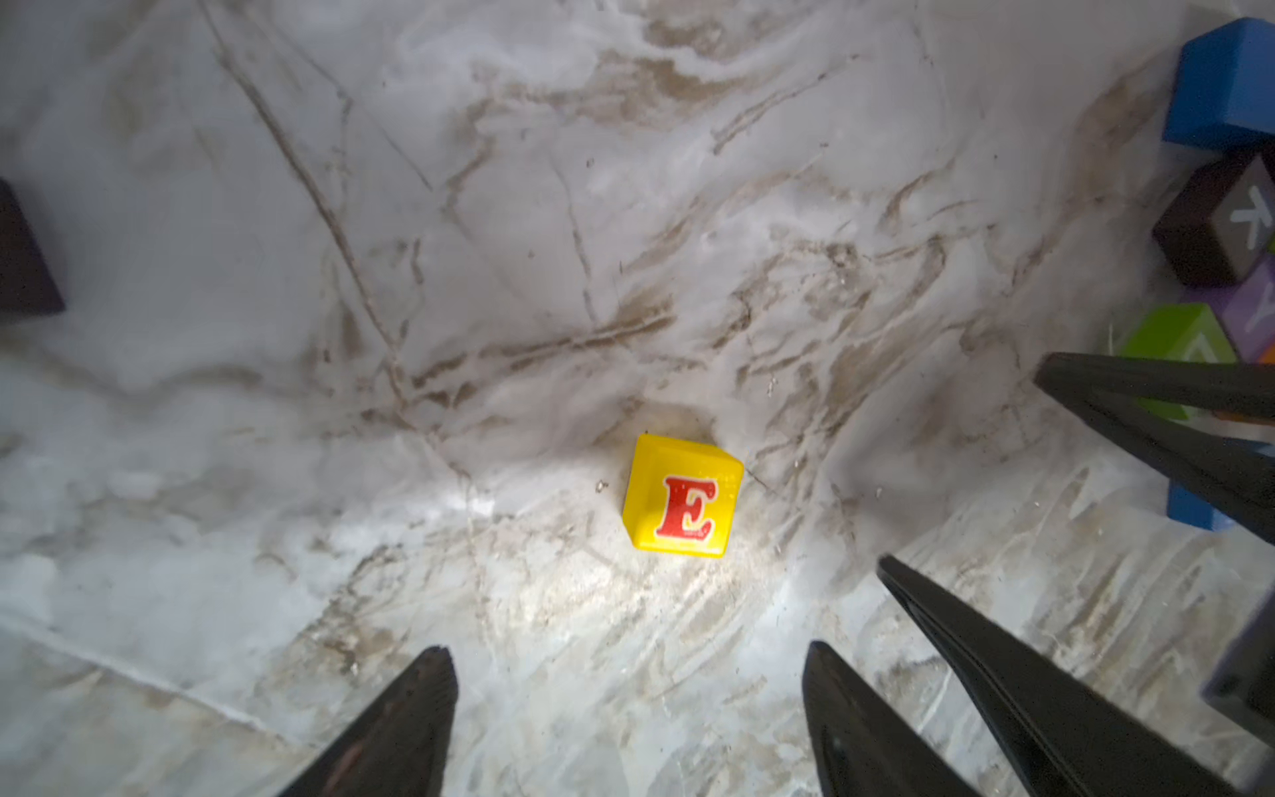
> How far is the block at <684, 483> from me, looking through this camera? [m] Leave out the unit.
0.13
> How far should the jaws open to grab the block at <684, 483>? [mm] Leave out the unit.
31
